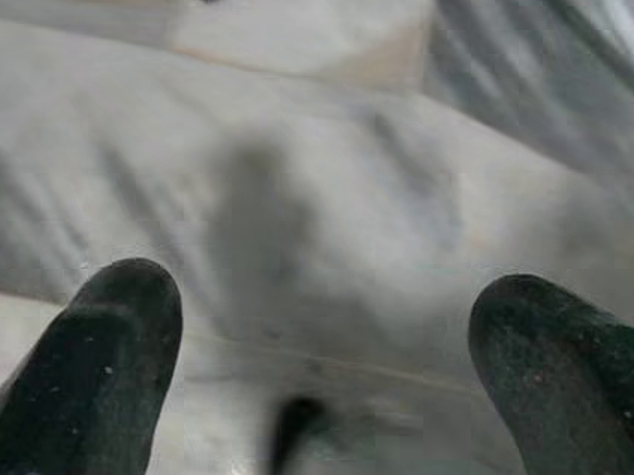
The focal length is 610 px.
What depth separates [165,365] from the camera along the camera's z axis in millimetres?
91

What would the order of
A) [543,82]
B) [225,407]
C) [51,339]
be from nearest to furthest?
[51,339] → [225,407] → [543,82]

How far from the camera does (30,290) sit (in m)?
0.624

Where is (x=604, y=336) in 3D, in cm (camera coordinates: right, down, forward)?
(3.4, 1.2, 7.4)

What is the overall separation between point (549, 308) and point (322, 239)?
0.585 metres

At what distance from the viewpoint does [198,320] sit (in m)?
0.638

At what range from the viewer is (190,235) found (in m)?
0.655

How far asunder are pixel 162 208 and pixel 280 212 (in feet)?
0.424

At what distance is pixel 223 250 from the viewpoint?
2.152ft

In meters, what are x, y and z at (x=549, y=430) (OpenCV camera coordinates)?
(0.030, 0.025, 0.079)

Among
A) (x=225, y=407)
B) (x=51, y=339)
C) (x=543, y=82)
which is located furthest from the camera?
(x=543, y=82)

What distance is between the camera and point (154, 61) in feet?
2.270

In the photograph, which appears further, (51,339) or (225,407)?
(225,407)

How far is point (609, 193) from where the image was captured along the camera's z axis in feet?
2.413

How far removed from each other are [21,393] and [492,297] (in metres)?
0.069

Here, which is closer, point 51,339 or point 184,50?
point 51,339

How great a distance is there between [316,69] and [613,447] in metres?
0.675

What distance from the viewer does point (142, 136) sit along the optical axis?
0.669 metres

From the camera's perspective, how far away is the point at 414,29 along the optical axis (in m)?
0.732

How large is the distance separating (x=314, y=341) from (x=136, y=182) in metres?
0.260

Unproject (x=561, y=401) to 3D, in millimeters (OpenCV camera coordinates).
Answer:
(30, 20, 76)

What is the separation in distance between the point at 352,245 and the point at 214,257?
0.151 m
